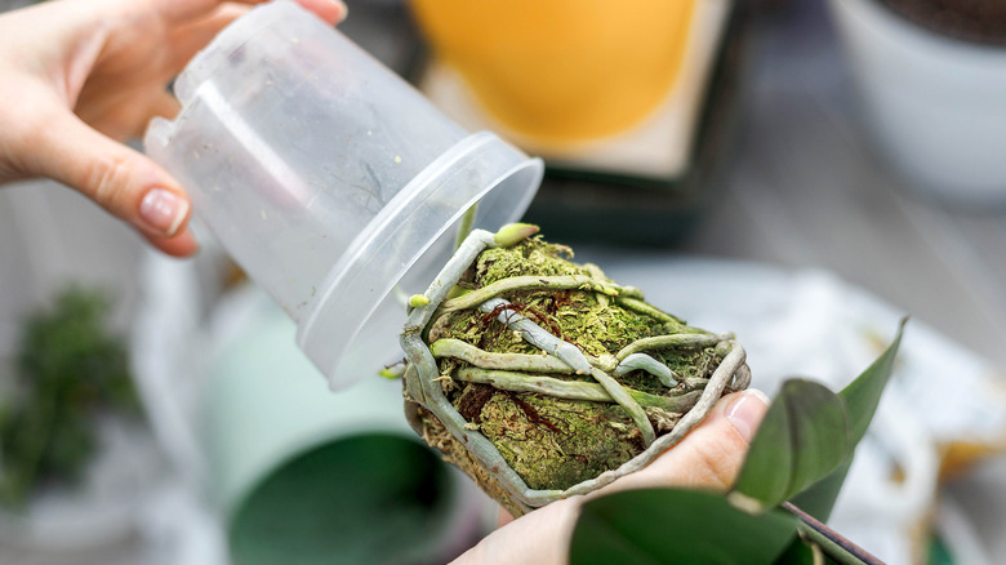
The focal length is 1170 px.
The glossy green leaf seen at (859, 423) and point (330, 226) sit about 189 mm from each other.
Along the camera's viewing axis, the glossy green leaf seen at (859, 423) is 360 mm out.
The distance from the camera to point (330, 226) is 409 mm.
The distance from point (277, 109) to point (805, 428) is 225 mm.
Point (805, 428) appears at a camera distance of 307 mm.
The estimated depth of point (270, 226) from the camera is 421 mm.
